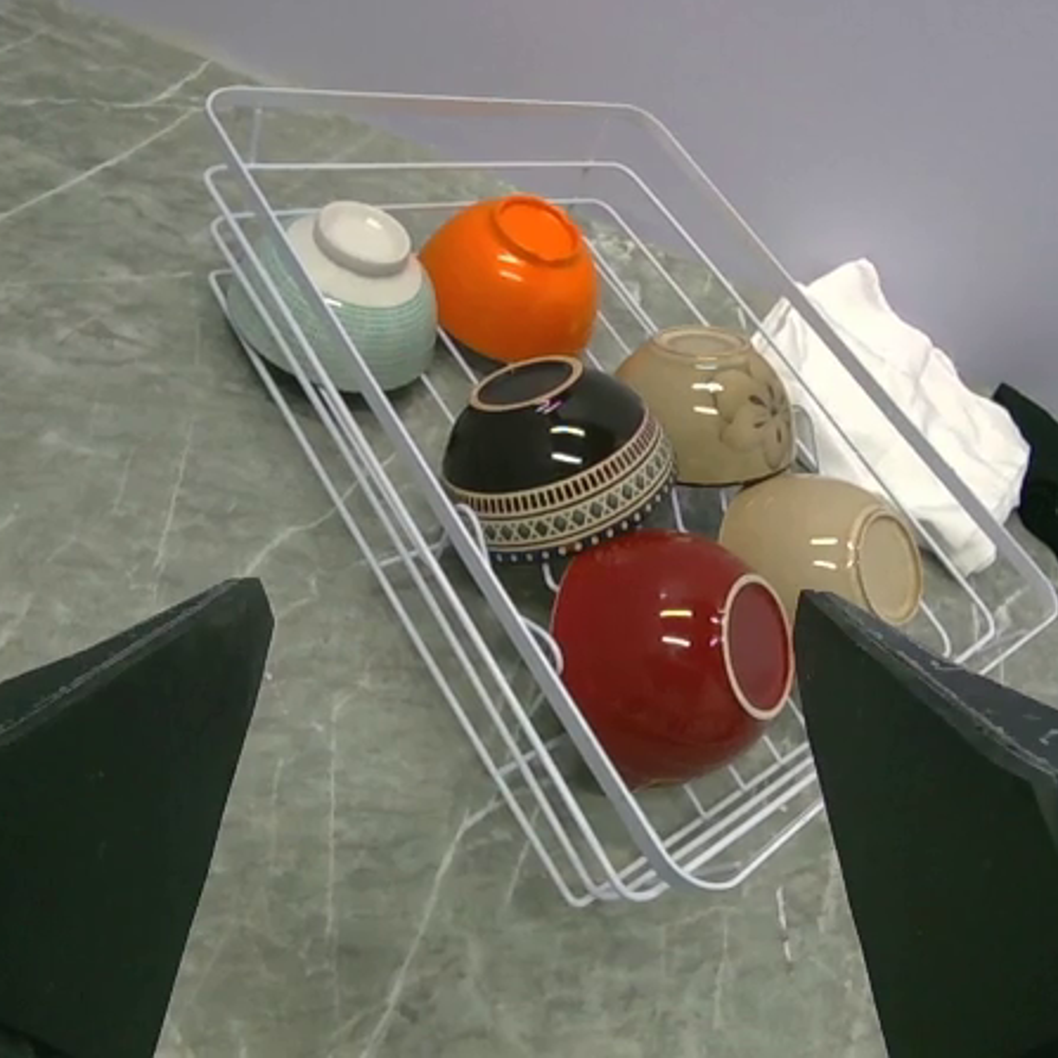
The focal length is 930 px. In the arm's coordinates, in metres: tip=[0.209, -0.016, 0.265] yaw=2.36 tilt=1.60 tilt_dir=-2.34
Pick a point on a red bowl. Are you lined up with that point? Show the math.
Red bowl: pixel (671, 633)
Where the gripper would land if lowered straight down: (228, 973)
Error right in the image ≈ 0.120 m
Error up in the image ≈ 0.112 m
Image right, in the arm's axes = (cos(yaw), sin(yaw)) = (cos(2.36), sin(2.36)) = (-0.710, 0.704)
Image up, in the arm's axes = (-sin(yaw), cos(yaw)) = (-0.704, -0.710)
Move = error right * image right + error up * image up = 0.120 * (-0.710, 0.704) + 0.112 * (-0.704, -0.710) = (-0.164, 0.005) m
Target = tip + move = (0.209, -0.016) + (-0.164, 0.005) = (0.045, -0.011) m
Distance to move = sqrt((-0.164)^2 + 0.005^2) = 0.164 m
Lined up (within 0.02 m)? 0.164 >= 0.02, so no
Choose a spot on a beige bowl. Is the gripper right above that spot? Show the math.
Beige bowl: pixel (813, 531)
Where the gripper would land if lowered straight down: (228, 973)
Error right in the image ≈ 0.205 m
Error up in the image ≈ 0.195 m
Image right, in the arm's axes = (cos(yaw), sin(yaw)) = (cos(2.36), sin(2.36)) = (-0.710, 0.704)
Image up, in the arm's axes = (-sin(yaw), cos(yaw)) = (-0.704, -0.710)
Move = error right * image right + error up * image up = 0.205 * (-0.710, 0.704) + 0.195 * (-0.704, -0.710) = (-0.283, 0.006) m
Target = tip + move = (0.209, -0.016) + (-0.283, 0.006) = (-0.074, -0.010) m
Distance to move = sqrt((-0.283)^2 + 0.006^2) = 0.283 m
Lined up (within 0.02 m)? 0.283 >= 0.02, so no
